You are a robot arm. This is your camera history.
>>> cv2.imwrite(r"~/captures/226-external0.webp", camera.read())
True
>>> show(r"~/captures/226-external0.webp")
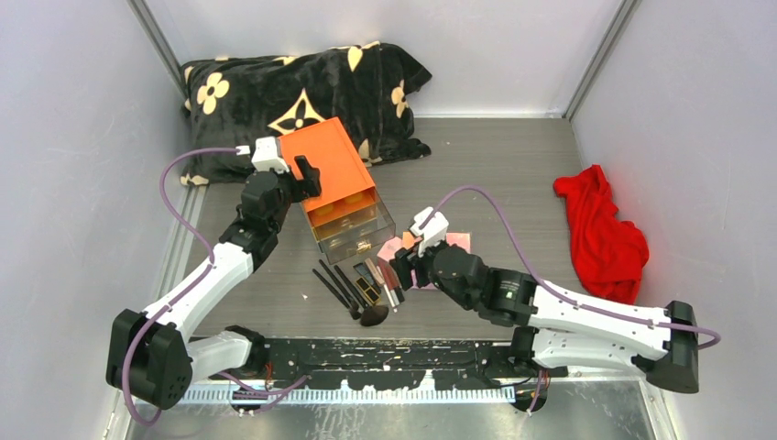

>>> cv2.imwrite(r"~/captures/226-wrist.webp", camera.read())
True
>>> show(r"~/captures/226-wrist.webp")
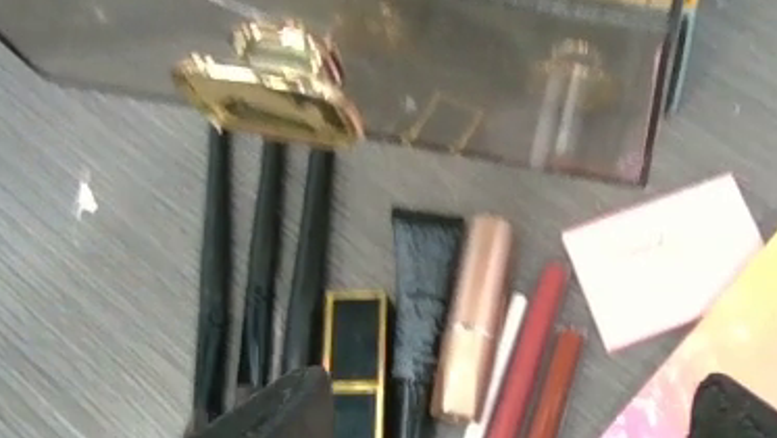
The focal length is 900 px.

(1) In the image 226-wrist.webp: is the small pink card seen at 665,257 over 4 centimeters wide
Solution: yep
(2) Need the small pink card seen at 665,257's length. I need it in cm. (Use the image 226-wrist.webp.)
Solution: about 7.3 centimeters
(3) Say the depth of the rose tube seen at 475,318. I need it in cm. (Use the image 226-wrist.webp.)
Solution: about 34.0 centimeters
